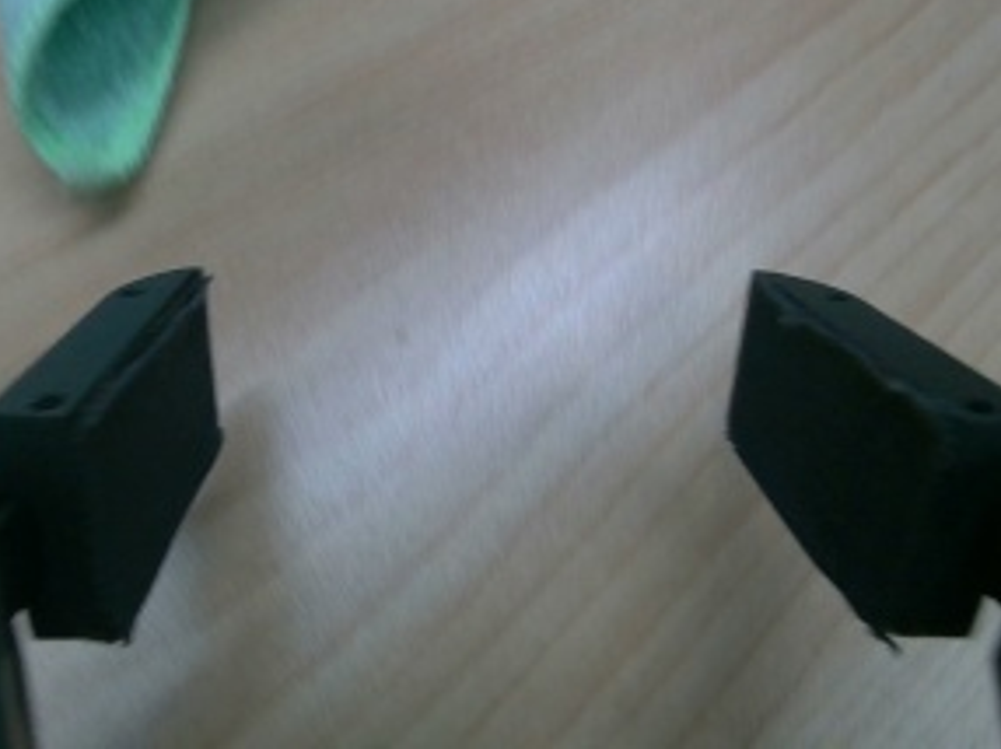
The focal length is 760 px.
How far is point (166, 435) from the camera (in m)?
0.082
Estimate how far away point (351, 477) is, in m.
0.112
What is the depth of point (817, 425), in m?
0.083
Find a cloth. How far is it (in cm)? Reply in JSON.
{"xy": [103, 54], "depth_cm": 13.7}
